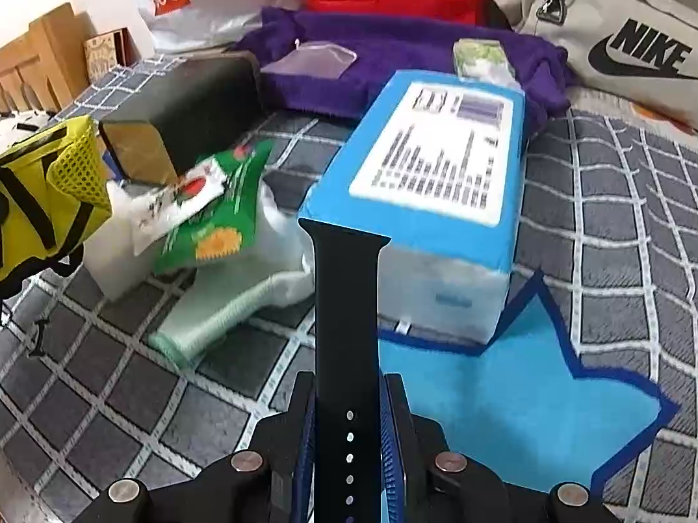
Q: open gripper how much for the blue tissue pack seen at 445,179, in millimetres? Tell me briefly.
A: Approximately 86 millimeters.
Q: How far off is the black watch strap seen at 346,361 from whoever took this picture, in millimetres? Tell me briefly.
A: 112 millimeters from the camera.
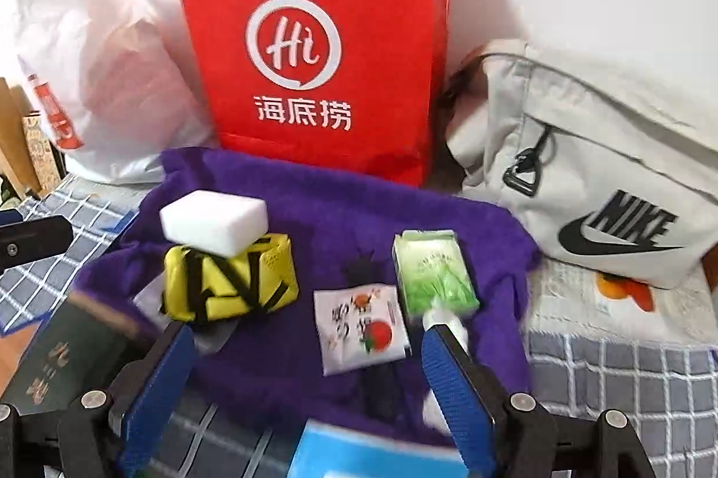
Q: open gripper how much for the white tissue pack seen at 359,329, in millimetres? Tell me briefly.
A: Approximately 61 millimeters.
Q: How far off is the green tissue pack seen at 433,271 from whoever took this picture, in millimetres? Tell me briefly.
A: 248 millimeters from the camera.
